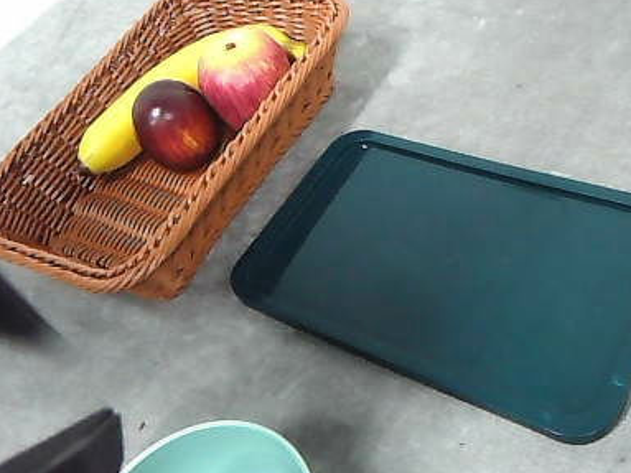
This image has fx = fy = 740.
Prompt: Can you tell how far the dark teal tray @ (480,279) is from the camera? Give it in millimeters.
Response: 446 millimeters

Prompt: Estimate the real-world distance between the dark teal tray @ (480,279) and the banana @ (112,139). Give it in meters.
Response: 0.304 meters

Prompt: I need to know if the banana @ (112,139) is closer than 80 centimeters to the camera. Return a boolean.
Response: true

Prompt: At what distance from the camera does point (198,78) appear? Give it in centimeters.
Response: 57.0 centimeters

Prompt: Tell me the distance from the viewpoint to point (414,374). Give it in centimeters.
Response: 41.8 centimeters

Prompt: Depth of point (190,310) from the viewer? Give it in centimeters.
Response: 51.3 centimeters

